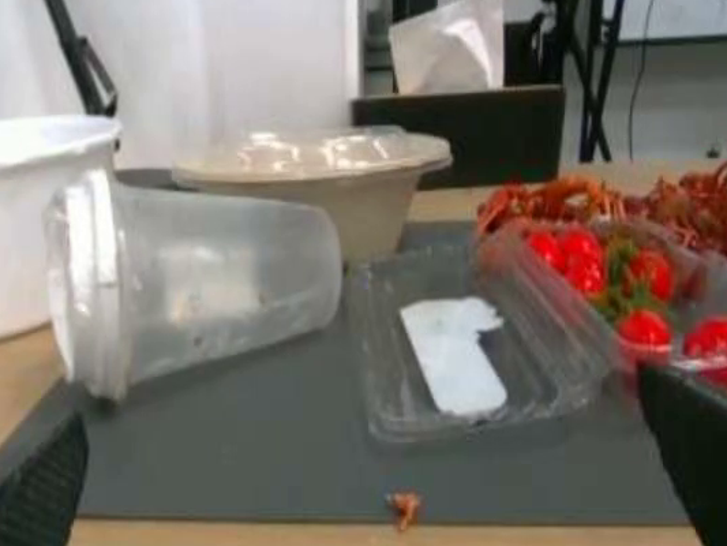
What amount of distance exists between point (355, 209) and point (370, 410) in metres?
0.197

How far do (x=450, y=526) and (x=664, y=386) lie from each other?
15.1cm

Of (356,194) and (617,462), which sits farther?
(356,194)

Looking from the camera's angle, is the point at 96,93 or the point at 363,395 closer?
the point at 363,395

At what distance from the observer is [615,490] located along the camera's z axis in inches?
10.66

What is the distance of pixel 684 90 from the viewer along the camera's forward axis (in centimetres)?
279.9

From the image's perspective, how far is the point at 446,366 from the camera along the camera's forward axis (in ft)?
1.147

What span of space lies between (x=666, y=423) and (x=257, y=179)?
0.378m

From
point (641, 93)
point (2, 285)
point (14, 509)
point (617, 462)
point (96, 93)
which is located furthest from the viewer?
point (641, 93)

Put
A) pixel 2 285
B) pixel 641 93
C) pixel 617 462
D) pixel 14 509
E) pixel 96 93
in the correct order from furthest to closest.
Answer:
pixel 641 93
pixel 96 93
pixel 2 285
pixel 617 462
pixel 14 509

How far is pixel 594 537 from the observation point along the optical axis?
0.807 ft

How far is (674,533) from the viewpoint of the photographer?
0.247m

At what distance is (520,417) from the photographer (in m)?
0.303

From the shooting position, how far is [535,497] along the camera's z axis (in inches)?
10.52

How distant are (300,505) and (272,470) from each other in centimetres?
2.7

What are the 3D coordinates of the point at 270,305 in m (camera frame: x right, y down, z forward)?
(-0.054, 0.015, 0.382)

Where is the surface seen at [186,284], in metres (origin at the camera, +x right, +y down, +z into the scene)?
(-0.094, 0.005, 0.344)

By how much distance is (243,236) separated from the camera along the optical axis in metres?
0.372

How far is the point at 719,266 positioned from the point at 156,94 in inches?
26.55

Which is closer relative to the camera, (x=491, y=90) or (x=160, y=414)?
(x=160, y=414)

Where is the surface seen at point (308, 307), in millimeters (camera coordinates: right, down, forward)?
(-33, 16, 398)

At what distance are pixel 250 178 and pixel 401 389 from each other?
0.189m

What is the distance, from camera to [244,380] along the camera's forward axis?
0.362 m
